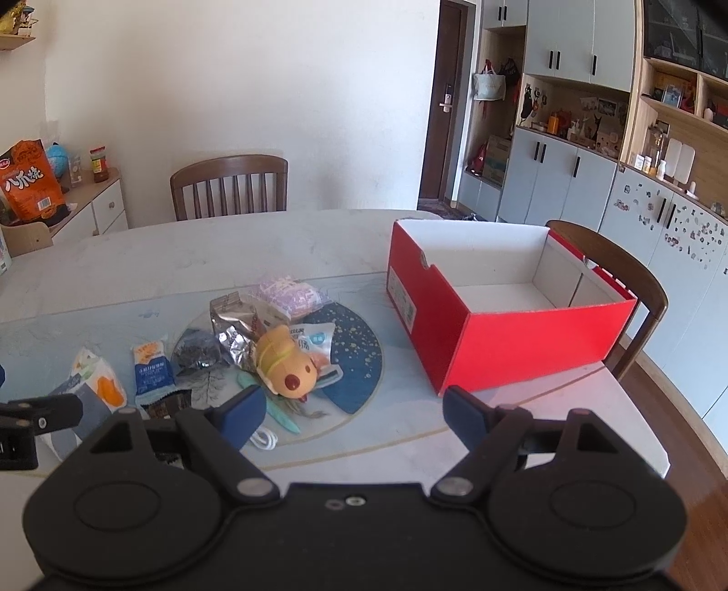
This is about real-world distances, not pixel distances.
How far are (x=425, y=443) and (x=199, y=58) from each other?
53.16 inches

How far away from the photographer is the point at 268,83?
1027 millimetres

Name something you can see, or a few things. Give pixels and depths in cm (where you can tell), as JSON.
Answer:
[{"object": "empty red box", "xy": [500, 313], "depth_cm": 27.5}, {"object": "white cable", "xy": [264, 438]}, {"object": "round blue mat", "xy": [359, 363], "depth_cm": 36.9}, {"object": "yellow dog toy", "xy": [286, 363], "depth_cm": 28.7}]

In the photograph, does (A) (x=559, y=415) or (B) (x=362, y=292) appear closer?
(A) (x=559, y=415)

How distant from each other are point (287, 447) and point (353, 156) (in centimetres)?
127.8

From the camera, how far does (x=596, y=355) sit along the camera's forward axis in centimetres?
37.0

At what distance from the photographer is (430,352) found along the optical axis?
350mm

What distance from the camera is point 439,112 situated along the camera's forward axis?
9.012 feet

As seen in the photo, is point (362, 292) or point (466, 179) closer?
point (362, 292)

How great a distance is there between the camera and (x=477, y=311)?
1.517ft

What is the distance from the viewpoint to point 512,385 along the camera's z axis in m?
0.351

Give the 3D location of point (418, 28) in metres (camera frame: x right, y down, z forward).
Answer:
(0.252, -1.145, 1.003)

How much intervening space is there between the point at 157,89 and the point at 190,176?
0.395m

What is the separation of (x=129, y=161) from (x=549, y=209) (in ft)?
8.129

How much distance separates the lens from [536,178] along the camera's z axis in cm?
208.8

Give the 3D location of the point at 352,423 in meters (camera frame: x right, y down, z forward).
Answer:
(-0.003, 0.106, 0.305)

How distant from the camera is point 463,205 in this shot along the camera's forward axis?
3076 millimetres
